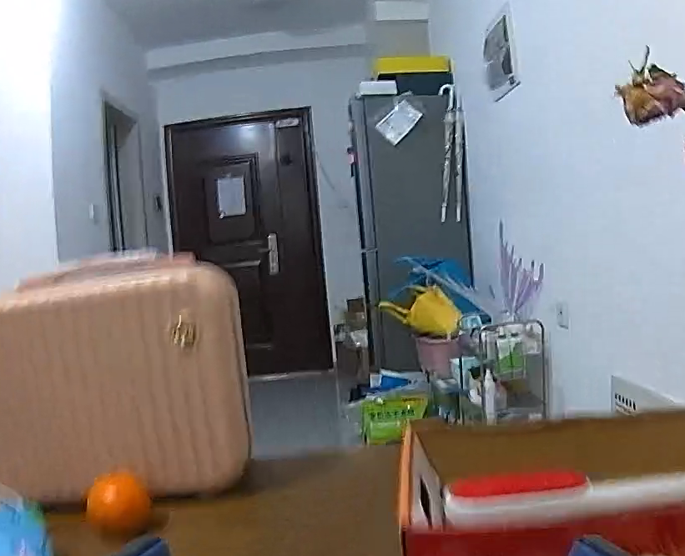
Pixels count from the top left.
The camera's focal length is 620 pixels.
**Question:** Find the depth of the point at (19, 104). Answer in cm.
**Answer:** About 260.5cm

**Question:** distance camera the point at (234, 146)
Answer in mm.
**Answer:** About 4880mm

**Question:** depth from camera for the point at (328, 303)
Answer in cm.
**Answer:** About 495.2cm

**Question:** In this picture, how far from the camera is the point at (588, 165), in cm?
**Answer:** About 172.1cm

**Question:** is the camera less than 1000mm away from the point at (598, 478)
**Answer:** Yep

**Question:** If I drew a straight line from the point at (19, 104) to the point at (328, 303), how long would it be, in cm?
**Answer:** About 294.3cm

